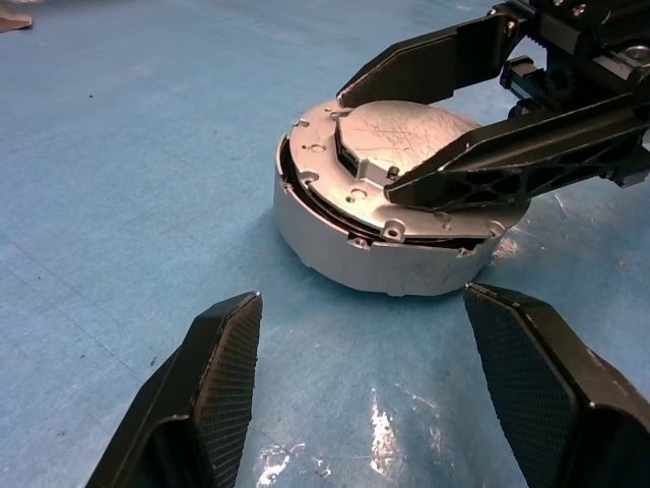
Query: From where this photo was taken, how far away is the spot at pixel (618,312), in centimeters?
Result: 16.2 centimeters
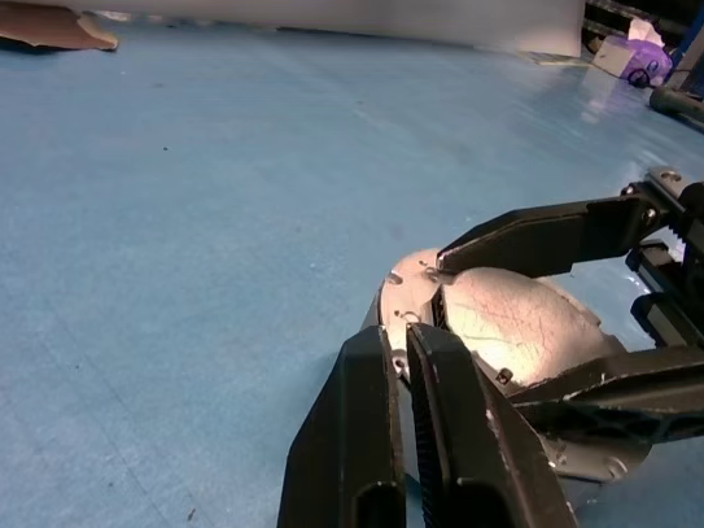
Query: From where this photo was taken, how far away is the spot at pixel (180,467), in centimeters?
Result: 14.3 centimeters
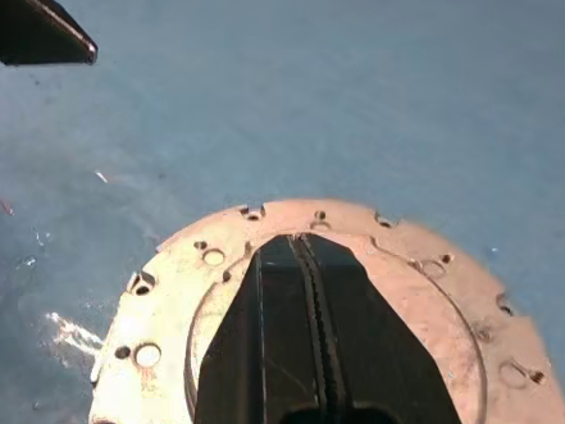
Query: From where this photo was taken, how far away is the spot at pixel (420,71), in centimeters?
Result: 27.8 centimeters
